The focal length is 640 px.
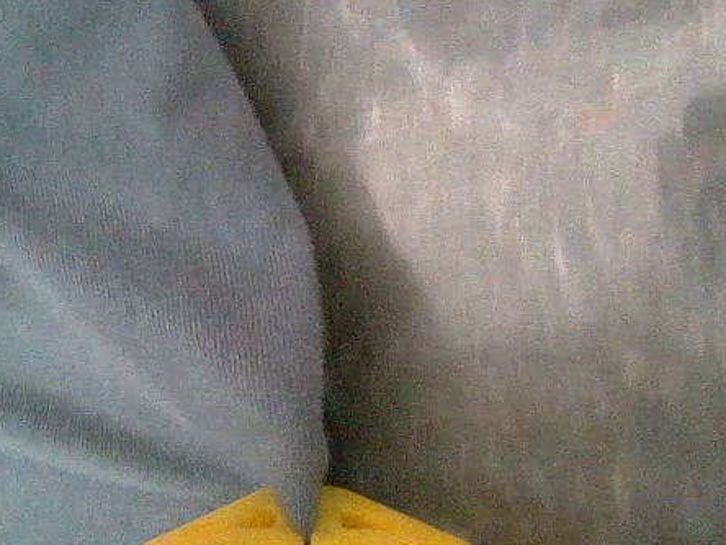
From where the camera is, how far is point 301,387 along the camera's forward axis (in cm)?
9.4

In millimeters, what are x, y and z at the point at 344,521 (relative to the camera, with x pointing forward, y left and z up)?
(81, 2, -32)

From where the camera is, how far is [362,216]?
98 mm

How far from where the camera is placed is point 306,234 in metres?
0.098

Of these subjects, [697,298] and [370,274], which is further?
[370,274]

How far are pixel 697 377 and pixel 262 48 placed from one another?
0.257ft

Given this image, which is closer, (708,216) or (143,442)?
(708,216)

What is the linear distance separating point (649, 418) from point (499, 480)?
22 millimetres

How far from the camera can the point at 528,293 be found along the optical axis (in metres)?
0.087

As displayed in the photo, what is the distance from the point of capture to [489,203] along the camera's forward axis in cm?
8.8

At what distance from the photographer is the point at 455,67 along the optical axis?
0.088 metres

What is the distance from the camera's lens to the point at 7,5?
10.8 cm

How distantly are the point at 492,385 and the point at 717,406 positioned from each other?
27 mm

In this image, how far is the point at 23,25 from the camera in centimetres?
10.8

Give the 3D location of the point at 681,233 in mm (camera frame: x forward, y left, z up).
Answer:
(77, -37, 5)

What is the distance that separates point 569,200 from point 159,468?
0.082m

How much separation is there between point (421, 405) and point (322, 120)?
0.151 ft

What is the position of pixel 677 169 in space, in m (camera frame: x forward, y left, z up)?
(0.077, -0.036, 0.012)

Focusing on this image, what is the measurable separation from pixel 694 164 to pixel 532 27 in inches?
1.02

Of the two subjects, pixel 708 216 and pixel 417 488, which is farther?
pixel 417 488

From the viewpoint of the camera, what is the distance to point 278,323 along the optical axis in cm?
9.6
